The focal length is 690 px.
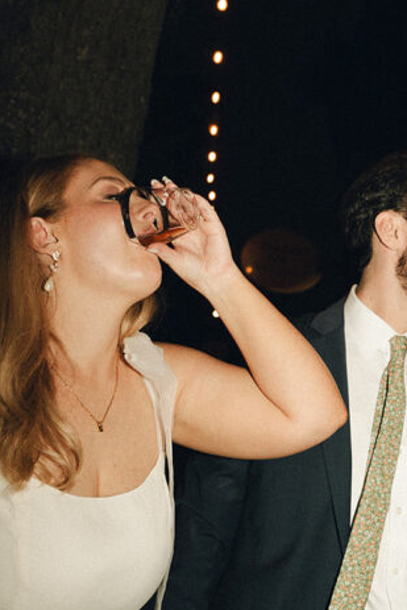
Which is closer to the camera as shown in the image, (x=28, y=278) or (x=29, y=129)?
(x=28, y=278)

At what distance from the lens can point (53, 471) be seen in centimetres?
163

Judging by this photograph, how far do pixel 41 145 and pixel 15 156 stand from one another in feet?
0.39

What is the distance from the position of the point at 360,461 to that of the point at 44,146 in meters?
1.66

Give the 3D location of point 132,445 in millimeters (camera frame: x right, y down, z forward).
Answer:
(-184, 372, 1833)

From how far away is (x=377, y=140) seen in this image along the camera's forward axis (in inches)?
423

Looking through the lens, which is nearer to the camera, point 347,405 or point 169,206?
point 169,206

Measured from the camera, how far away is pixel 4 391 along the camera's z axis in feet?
5.23

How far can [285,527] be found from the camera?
203 cm

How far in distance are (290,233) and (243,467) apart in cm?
1044

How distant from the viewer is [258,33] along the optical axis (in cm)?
1087

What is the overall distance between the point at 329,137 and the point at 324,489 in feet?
33.5

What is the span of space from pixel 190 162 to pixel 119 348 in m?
9.05

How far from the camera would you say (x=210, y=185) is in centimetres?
704

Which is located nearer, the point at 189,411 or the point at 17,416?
the point at 17,416

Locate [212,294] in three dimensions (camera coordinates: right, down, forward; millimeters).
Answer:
(27, -28, 1838)

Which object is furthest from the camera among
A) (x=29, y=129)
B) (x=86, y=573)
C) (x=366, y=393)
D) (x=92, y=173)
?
(x=29, y=129)

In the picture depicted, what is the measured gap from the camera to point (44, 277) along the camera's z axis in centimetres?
180

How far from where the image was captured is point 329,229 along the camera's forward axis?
12057mm

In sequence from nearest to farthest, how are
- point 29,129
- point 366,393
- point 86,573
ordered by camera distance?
point 86,573, point 366,393, point 29,129

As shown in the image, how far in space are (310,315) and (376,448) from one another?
612 millimetres

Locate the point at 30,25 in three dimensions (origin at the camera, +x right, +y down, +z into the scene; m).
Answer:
(-0.65, -1.06, 2.66)

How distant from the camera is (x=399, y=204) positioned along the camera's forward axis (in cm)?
248
